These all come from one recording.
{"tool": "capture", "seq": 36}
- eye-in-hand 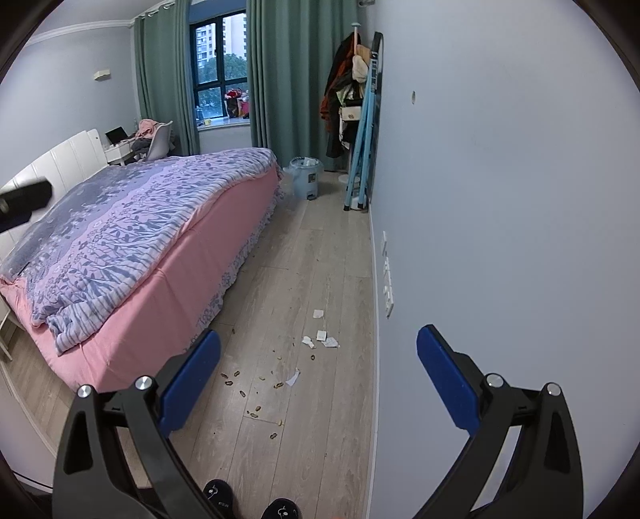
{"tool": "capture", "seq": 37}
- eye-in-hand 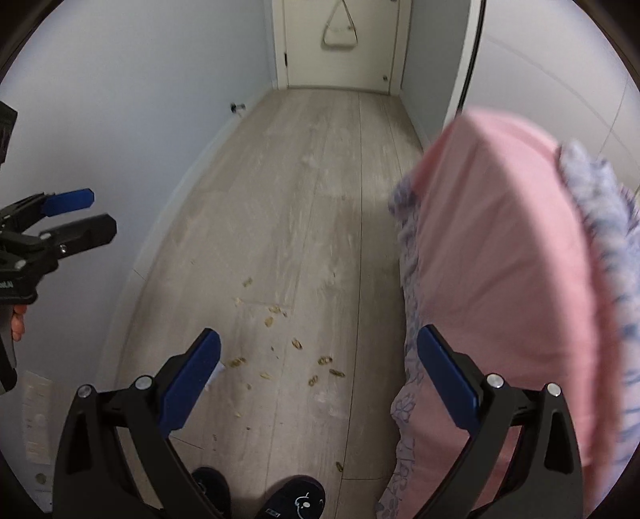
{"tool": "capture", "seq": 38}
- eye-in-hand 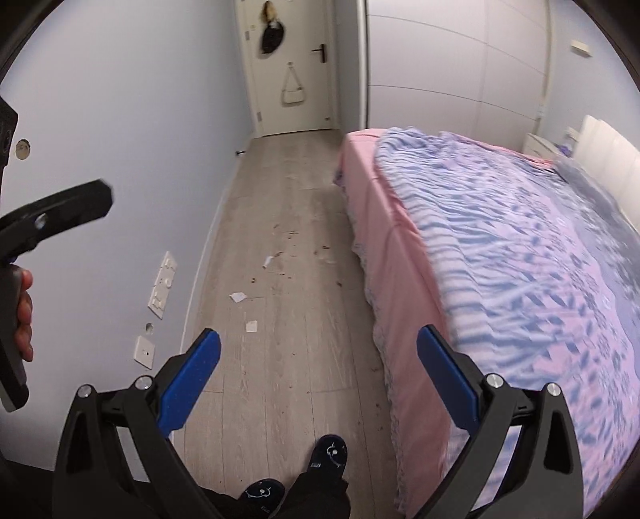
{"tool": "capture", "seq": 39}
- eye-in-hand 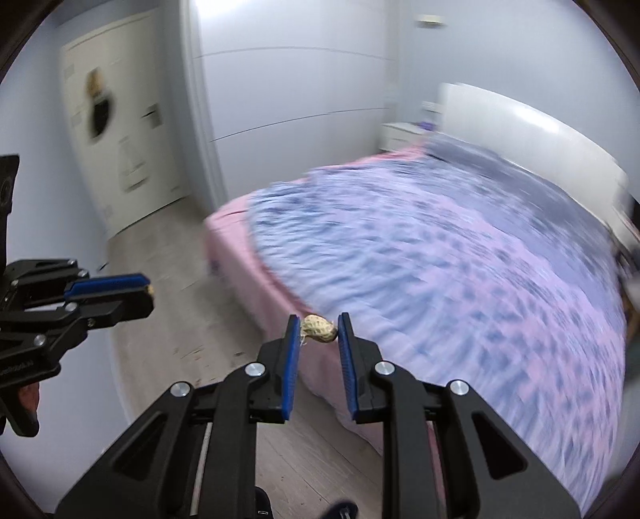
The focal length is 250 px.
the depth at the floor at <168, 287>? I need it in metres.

1.22

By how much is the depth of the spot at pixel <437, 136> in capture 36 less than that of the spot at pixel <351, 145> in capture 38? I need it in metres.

0.54

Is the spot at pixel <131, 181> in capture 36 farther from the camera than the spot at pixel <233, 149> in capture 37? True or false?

true

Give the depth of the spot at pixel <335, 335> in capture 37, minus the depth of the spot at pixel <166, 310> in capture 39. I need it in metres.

-0.54

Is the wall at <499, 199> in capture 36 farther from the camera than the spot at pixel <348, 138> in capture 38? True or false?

false

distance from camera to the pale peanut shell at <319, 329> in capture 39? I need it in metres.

0.12

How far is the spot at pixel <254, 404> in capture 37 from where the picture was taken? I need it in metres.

0.47

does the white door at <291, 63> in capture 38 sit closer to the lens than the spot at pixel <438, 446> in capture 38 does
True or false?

false

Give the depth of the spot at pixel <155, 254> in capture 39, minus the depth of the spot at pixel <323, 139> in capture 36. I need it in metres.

-0.79

